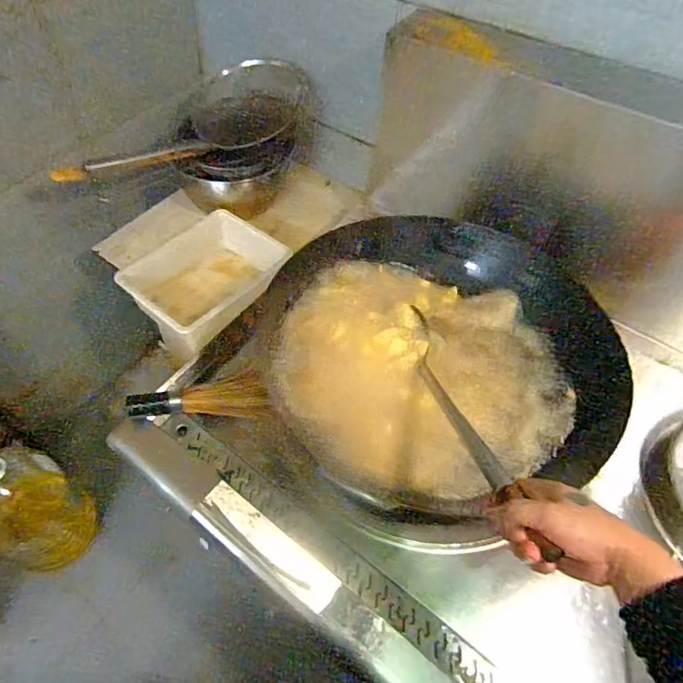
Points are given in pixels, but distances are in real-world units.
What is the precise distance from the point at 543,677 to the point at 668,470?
15.30 inches

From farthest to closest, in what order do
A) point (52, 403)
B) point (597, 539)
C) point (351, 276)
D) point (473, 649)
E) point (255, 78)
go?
point (52, 403), point (255, 78), point (351, 276), point (473, 649), point (597, 539)

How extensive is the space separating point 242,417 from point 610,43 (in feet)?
2.871

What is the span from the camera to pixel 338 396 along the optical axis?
0.738 metres

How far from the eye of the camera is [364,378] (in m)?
0.750

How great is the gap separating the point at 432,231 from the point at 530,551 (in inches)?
23.38

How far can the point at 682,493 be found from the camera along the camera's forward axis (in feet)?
2.759

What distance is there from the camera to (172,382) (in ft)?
2.872

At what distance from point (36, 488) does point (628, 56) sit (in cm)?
170.0

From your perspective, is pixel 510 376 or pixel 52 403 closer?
pixel 510 376

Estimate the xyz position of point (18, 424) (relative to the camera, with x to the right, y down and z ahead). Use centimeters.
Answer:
(-92.7, 23.8, 127.8)

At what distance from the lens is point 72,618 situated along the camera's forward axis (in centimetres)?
129.4

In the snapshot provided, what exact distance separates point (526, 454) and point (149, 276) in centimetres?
81.2

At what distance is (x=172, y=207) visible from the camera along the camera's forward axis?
1.196 meters

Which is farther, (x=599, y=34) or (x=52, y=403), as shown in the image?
(x=52, y=403)

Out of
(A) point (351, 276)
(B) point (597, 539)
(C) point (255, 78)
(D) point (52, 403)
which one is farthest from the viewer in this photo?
(D) point (52, 403)

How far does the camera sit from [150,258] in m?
1.041

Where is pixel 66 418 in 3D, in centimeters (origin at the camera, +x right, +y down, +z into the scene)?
(-84.0, 23.5, 138.2)

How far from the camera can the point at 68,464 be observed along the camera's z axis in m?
1.402

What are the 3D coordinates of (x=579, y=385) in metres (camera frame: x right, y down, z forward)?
(0.350, 0.071, 0.793)

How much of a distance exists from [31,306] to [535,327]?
1.245m

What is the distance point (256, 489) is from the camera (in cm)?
82.0

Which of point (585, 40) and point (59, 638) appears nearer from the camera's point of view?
point (585, 40)
